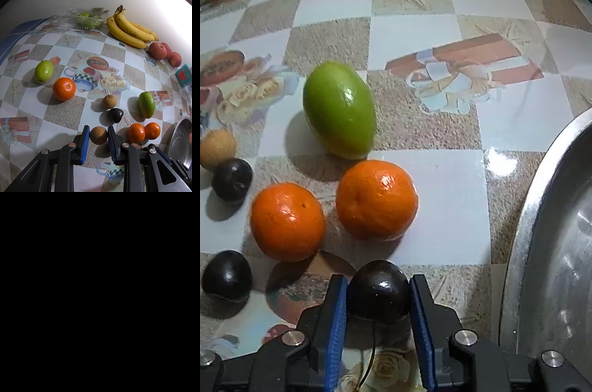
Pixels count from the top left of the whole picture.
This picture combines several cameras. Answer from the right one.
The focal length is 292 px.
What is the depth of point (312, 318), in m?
0.09
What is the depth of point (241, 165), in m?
0.15
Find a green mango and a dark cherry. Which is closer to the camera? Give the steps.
Green mango: pixel (339, 110), depth ≈ 13.4 cm
Dark cherry: pixel (377, 296), depth ≈ 11.4 cm
Depths: 11.4 < 13.4
Closer: dark cherry
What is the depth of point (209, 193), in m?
0.17
